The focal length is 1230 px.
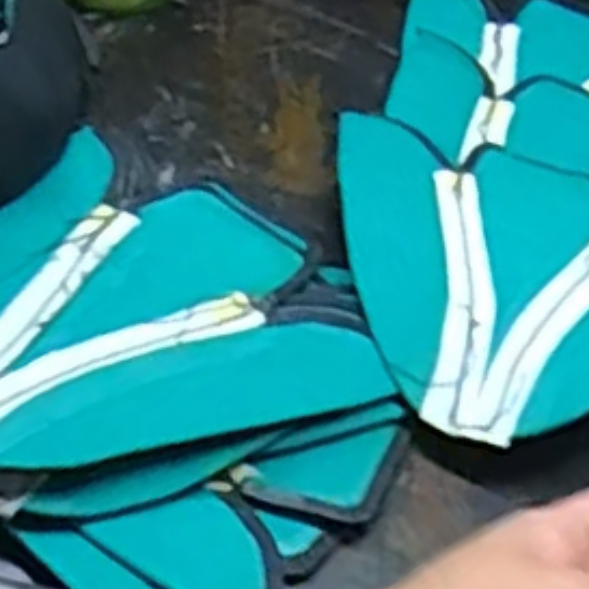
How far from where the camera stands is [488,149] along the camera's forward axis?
2.118 ft

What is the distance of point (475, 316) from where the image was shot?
0.549 meters

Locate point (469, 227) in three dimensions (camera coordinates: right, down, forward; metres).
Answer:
(0.083, -0.032, 0.586)

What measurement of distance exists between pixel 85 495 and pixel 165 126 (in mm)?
255

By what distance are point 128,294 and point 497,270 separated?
0.554 ft

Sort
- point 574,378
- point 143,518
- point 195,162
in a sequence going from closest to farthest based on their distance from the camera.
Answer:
1. point 143,518
2. point 574,378
3. point 195,162

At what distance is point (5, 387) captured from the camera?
49.5 cm

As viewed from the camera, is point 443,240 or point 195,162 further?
point 195,162

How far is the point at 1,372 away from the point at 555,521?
0.236 meters

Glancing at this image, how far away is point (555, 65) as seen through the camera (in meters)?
0.726

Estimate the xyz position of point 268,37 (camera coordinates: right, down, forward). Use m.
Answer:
(-0.015, -0.154, 0.732)

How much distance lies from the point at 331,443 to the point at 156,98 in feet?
0.860

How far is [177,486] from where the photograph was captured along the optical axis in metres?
0.485

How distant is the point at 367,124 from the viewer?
63.9 cm

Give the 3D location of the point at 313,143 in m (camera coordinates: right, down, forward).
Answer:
(0.011, -0.081, 0.661)

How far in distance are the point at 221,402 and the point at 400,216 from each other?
140mm

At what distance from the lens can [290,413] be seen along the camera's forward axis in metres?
0.508

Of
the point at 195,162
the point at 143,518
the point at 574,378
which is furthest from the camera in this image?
the point at 195,162

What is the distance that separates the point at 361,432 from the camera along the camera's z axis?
1.698ft

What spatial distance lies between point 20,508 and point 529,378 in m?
0.216

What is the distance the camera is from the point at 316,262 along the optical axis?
58.4cm

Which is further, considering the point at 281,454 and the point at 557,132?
the point at 557,132
